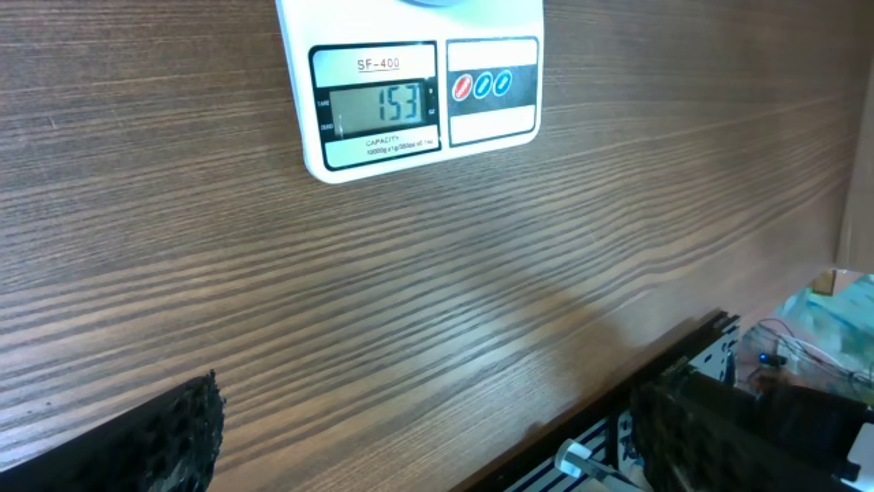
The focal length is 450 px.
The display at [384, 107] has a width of 0.8 in.
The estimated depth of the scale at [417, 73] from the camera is 8.6 in.
